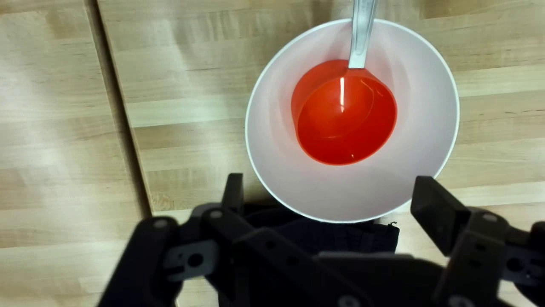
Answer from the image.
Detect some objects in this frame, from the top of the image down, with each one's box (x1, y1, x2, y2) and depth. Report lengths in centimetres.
1. red ladle: [292, 0, 397, 165], 32.5 cm
2. white bowl: [245, 19, 459, 223], 29.5 cm
3. black cloth: [245, 208, 399, 255], 34.5 cm

